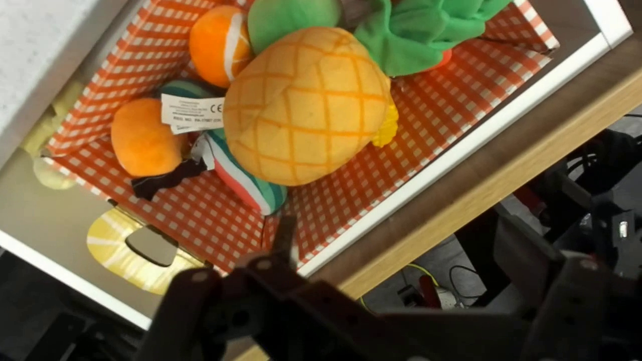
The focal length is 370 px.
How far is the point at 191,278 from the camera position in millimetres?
105

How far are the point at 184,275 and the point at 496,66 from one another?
21.2 centimetres

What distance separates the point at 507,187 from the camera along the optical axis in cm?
21.6

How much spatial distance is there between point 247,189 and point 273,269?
18.4 centimetres

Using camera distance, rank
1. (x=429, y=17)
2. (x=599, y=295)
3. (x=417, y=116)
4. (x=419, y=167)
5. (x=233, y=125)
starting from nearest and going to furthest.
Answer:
(x=599, y=295), (x=429, y=17), (x=233, y=125), (x=419, y=167), (x=417, y=116)

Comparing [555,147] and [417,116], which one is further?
[417,116]

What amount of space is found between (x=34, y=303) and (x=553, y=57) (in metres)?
1.701

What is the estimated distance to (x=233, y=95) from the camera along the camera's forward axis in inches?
8.17

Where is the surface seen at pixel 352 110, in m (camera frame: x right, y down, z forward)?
(0.015, -0.036, 0.188)

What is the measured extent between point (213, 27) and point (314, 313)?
0.682 feet

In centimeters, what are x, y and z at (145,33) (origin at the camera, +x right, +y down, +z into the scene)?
(-9.7, -8.1, 20.3)

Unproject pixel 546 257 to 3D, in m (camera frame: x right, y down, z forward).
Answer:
(0.076, 0.026, 0.125)

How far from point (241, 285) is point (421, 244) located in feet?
0.492

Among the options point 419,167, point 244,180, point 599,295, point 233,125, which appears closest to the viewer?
point 599,295

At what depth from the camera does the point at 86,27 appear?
14.2 cm

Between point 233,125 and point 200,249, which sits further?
point 200,249

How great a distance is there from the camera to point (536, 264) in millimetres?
129

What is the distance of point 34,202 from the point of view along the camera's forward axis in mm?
283

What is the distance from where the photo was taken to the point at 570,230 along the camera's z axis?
35.3 centimetres

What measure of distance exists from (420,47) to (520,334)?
150 mm

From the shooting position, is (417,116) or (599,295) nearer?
(599,295)

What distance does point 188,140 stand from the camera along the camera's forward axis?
0.866 ft

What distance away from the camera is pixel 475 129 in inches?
9.13
